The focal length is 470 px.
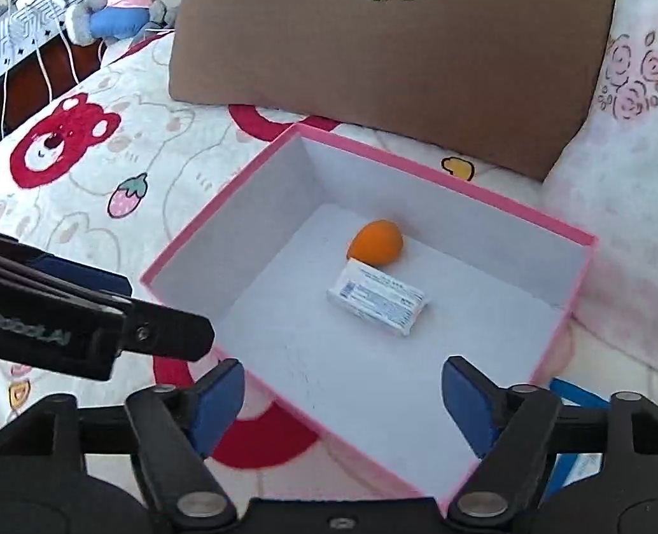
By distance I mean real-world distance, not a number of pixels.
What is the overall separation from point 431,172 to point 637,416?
0.944 feet

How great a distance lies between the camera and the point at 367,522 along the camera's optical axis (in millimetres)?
54

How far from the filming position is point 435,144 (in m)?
0.471

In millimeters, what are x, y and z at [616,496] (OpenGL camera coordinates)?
(40, -32, -52)

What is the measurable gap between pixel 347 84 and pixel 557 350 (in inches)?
13.18

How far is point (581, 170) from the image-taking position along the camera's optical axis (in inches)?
12.82

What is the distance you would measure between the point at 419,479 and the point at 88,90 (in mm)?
852

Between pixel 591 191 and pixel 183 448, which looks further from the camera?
pixel 591 191

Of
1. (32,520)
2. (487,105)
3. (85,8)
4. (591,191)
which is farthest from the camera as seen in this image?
(85,8)

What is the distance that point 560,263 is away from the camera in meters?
0.320

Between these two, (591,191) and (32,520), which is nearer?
(32,520)

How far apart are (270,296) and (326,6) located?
30.2 cm

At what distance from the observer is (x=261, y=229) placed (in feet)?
1.416

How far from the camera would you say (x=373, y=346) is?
379mm

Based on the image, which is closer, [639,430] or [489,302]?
[639,430]

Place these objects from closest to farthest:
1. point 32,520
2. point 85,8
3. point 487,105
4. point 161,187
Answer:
point 32,520
point 487,105
point 161,187
point 85,8

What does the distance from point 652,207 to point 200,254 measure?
0.353 m

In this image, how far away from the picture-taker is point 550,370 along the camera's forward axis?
1.092 ft

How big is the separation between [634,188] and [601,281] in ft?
0.248

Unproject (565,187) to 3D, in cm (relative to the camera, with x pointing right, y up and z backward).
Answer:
(18.4, 6.2, -33.5)

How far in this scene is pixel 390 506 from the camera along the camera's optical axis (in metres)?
0.057

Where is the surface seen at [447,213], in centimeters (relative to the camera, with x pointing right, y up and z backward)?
(9.4, 4.2, -36.7)

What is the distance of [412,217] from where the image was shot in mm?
405
